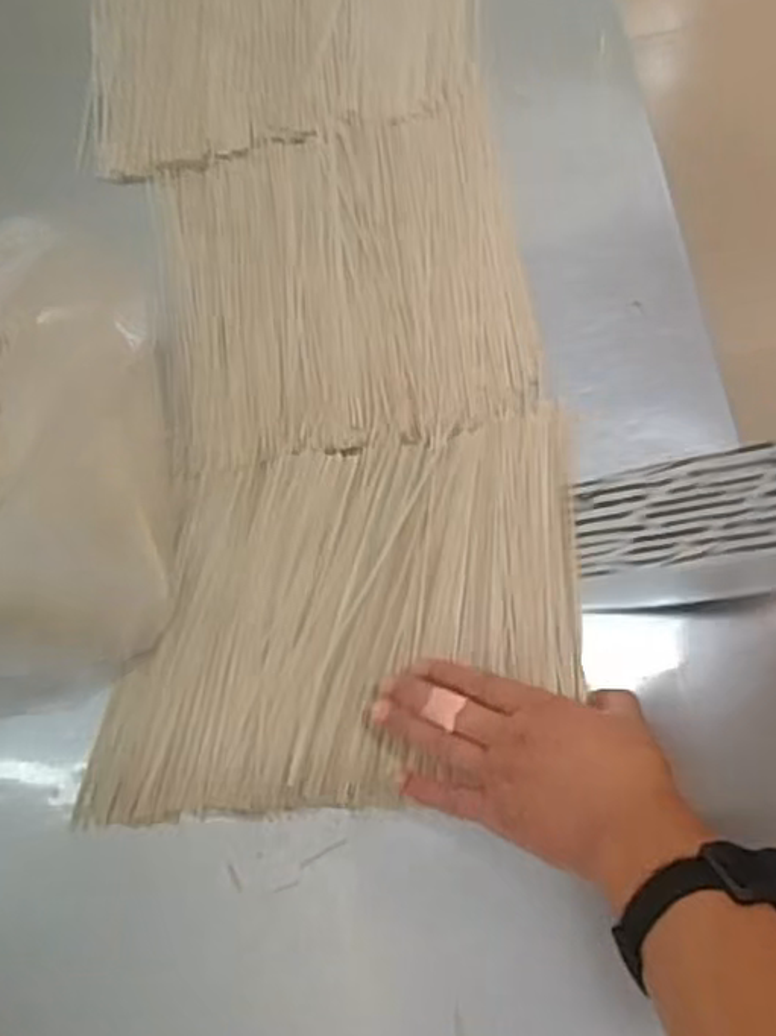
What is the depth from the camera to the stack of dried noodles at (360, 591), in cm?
65.0
